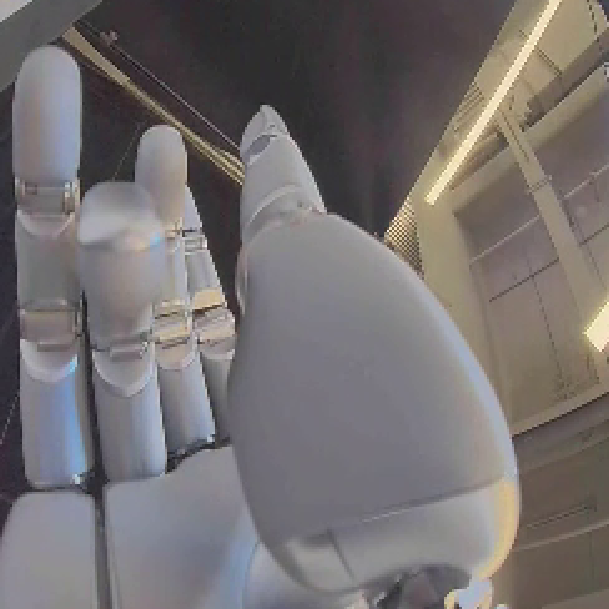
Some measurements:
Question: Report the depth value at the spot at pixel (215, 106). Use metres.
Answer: Somewhere near 0.997 metres.

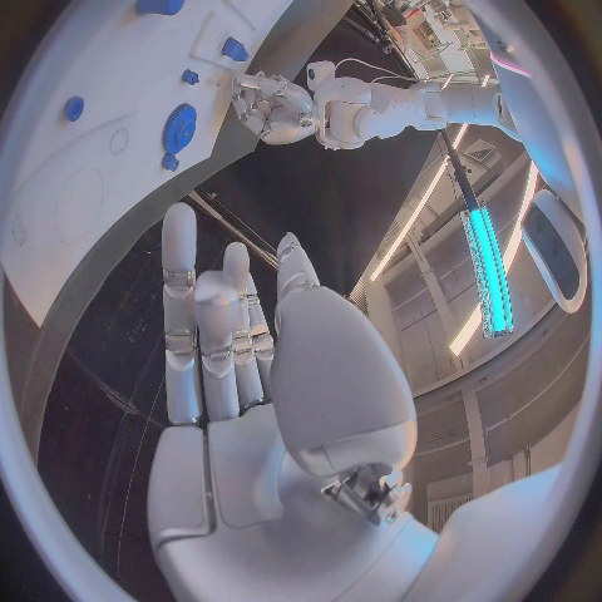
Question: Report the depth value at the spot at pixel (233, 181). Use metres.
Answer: Somewhere near 0.910 metres.

